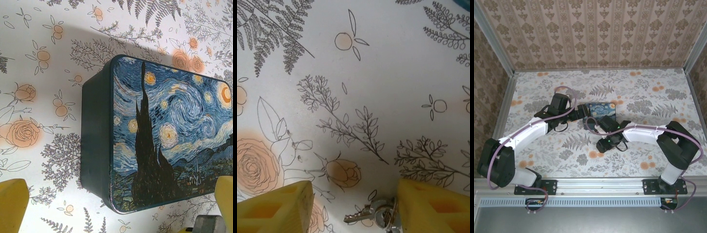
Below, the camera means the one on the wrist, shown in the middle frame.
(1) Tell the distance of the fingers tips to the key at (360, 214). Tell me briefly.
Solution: Measured from the fingertips, the key at (360, 214) is 0.019 meters away.
